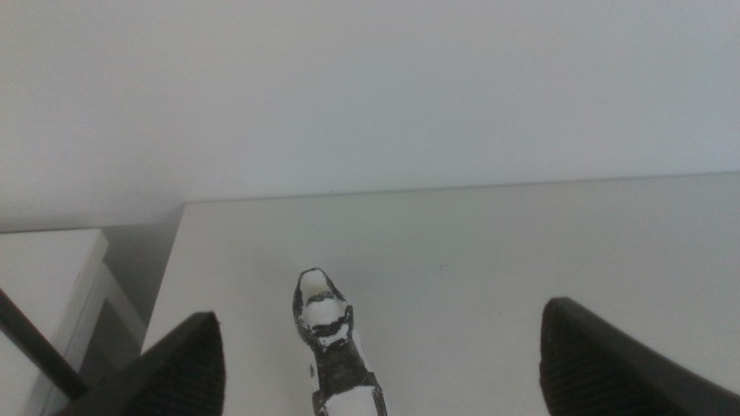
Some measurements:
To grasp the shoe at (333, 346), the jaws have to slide left.
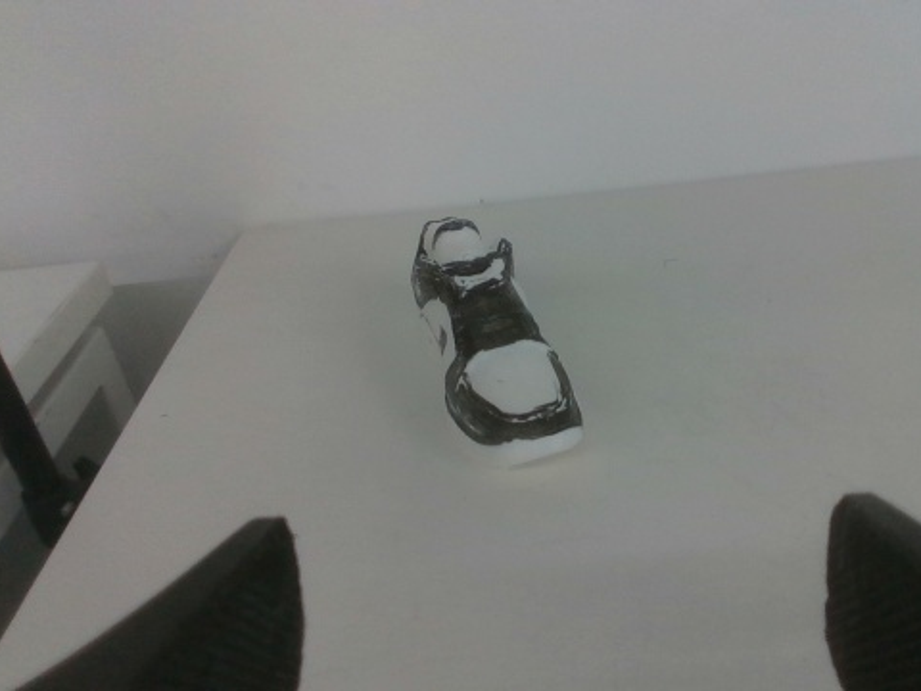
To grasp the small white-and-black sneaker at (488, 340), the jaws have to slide left.
